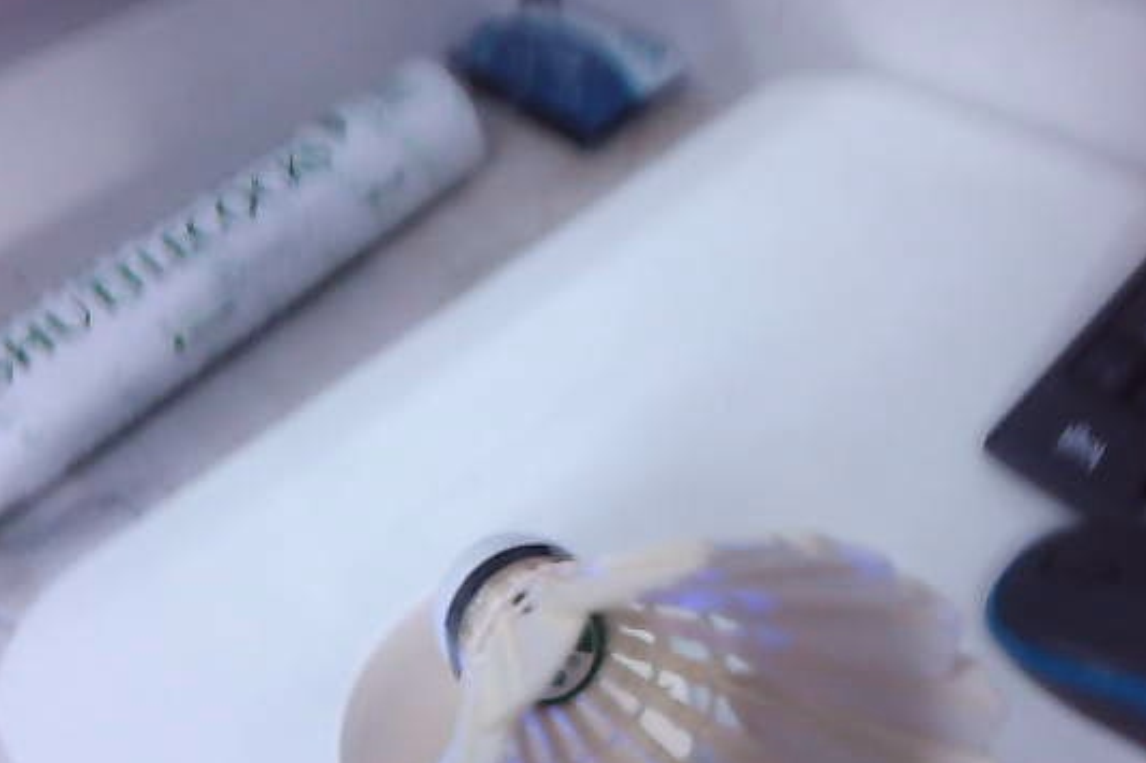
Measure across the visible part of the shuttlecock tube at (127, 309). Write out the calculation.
Physical span ≈ 6.6 cm
Endpoints: (94, 264), (182, 384)
Apparent span = sqrt((182 - 94)^2 + (384 - 264)^2) = 149 px
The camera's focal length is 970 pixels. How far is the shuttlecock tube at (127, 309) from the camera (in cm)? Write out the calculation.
Depth = focal length * physical span / apparent span = 970 * 6.6 / 149 = 43.0 cm
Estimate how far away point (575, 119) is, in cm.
58.0
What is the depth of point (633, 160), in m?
0.580
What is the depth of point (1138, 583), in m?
0.265
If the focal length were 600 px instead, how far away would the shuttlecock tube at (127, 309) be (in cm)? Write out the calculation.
Depth = focal length * physical span / apparent span = 600 * 6.6 / 149 = 26.6 cm
